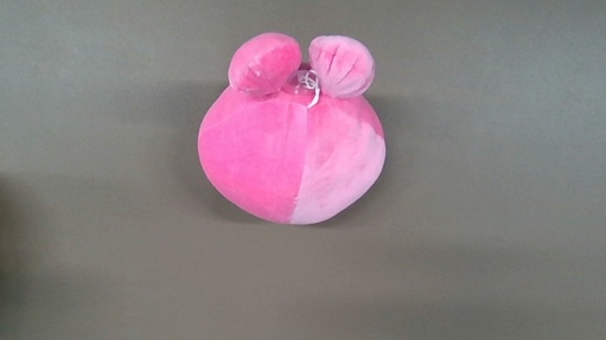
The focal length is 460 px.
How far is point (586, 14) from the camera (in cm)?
49.7
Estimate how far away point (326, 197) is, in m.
0.432
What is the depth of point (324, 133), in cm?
38.6
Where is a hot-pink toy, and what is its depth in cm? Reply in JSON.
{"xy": [292, 145], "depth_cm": 38.9}
